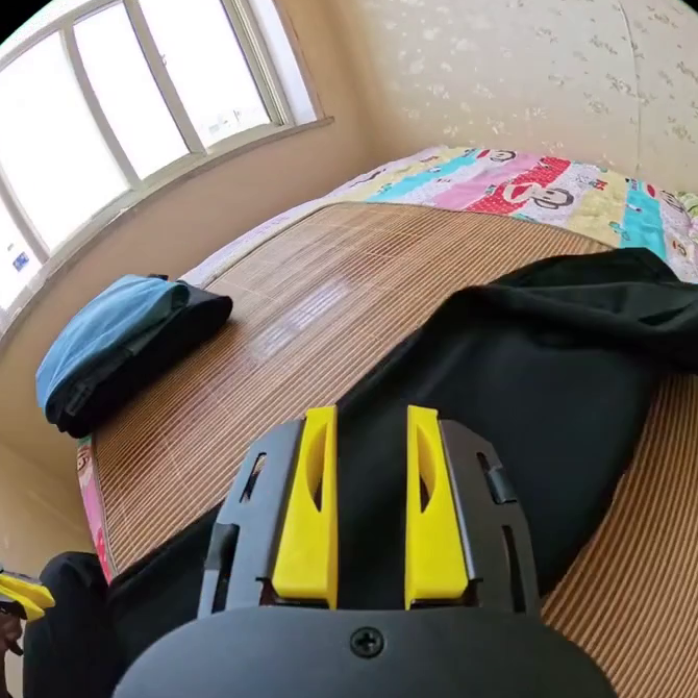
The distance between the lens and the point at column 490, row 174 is 78.2 cm.
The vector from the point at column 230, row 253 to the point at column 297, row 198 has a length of 81.7 cm.
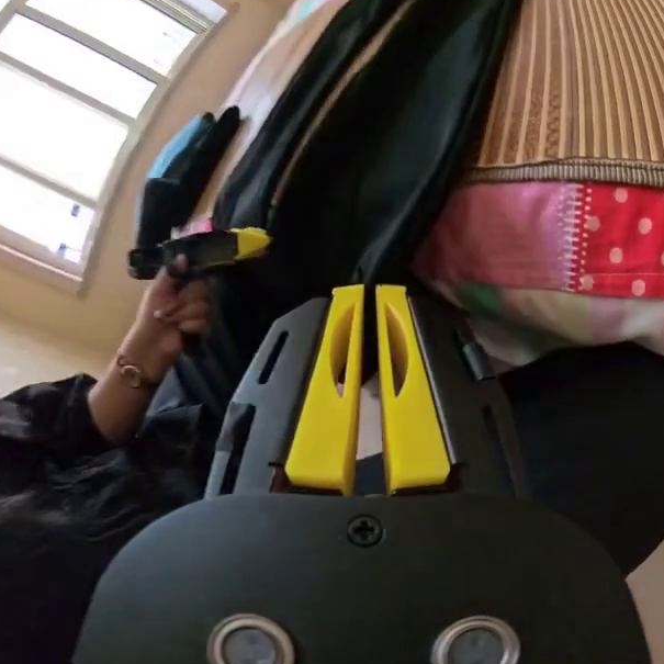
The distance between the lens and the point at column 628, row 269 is 10.9 cm.
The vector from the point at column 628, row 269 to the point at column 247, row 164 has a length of 50.8 cm.
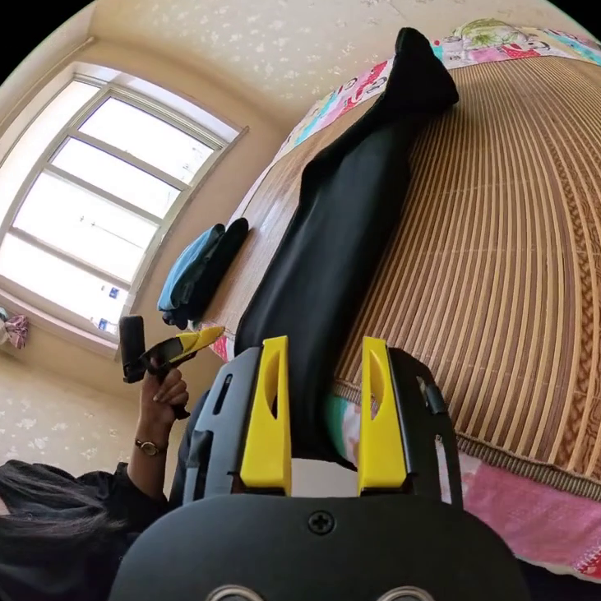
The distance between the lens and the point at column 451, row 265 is 16.7 cm.
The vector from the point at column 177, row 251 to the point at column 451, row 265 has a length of 172.5 cm.
